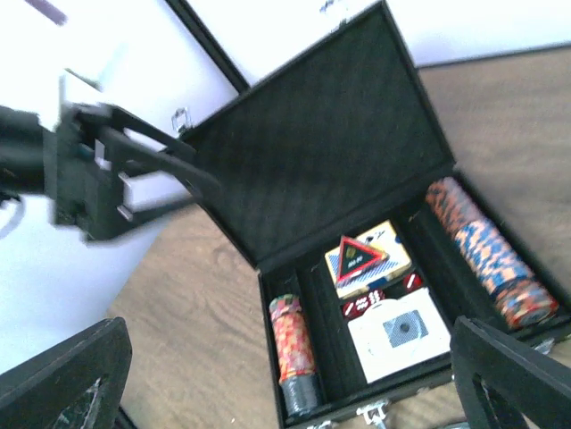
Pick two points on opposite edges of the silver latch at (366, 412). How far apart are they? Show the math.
Actual span ≈ 2.7 cm
Edge pixels: (356, 411), (386, 414)
Span in the image = √((386 − 356)² + (414 − 411)²) = 30 px
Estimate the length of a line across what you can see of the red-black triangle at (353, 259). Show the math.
Actual span ≈ 4.7 cm
Edge pixels: (338, 258), (376, 263)
Span in the image = √((376 − 338)² + (263 − 258)²) = 38 px
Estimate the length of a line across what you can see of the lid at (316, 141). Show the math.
Actual span ≈ 19.3 cm
Edge pixels: (276, 73), (356, 210)
Span in the image = √((356 − 276)² + (210 − 73)²) = 159 px
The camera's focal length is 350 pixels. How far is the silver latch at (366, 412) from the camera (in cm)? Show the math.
Depth = focal length × actual span / span in the image = 350 × 2.7 / 30 = 31.5 cm
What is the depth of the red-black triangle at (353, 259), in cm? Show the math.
Depth = focal length × actual span / span in the image = 350 × 4.7 / 38 = 43.3 cm
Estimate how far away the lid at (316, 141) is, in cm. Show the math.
Depth = focal length × actual span / span in the image = 350 × 19.3 / 159 = 42.5 cm
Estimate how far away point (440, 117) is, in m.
0.514
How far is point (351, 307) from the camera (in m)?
0.396
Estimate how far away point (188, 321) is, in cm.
56.2
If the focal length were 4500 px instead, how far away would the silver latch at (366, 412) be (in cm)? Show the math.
Depth = focal length × actual span / span in the image = 4500 × 2.7 / 30 = 405.0 cm
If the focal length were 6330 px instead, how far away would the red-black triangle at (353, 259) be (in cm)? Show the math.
Depth = focal length × actual span / span in the image = 6330 × 4.7 / 38 = 782.9 cm
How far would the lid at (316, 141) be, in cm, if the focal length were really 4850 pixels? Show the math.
Depth = focal length × actual span / span in the image = 4850 × 19.3 / 159 = 588.7 cm
